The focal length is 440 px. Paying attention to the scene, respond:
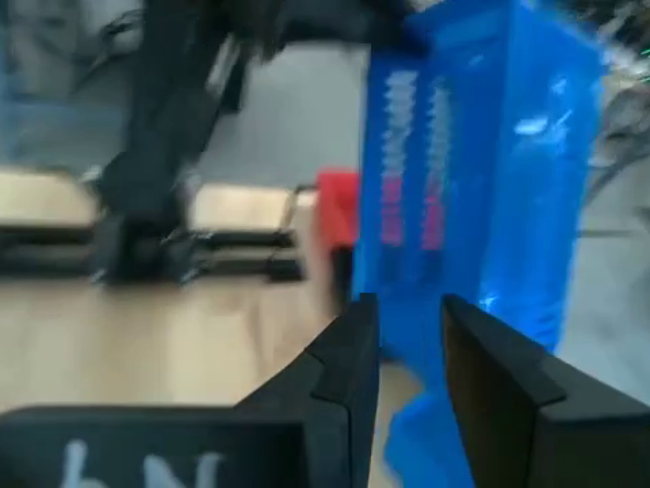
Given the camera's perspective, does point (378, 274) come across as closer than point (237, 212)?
Yes

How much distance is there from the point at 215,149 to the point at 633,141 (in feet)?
9.698

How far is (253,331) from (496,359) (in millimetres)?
545

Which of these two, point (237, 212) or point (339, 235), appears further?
point (237, 212)

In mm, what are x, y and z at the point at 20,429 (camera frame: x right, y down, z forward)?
(-24, 14, 36)

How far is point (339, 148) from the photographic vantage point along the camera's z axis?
7.816 feet

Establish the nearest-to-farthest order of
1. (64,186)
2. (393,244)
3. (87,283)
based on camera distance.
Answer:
(393,244), (87,283), (64,186)

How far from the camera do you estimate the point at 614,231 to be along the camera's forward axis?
9.357 feet

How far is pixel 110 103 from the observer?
194.7 cm

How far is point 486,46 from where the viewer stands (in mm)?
192

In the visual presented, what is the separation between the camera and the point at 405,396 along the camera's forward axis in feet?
1.416

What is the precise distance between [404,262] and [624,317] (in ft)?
8.394

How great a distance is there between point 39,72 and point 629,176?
4.134 metres

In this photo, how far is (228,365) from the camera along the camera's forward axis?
0.549m

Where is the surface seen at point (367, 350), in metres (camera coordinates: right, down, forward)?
(0.008, 0.019, 0.078)

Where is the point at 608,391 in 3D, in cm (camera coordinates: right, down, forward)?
(4.0, 2.1, 5.9)

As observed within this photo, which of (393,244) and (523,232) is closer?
(523,232)

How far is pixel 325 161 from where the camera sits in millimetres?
2252

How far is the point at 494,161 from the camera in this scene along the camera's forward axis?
19.2cm

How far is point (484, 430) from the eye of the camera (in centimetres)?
7.5

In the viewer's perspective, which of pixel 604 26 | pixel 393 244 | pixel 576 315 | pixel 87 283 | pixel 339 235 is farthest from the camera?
pixel 604 26

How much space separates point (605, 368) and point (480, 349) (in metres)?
2.309

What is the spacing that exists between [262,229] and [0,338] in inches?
13.91
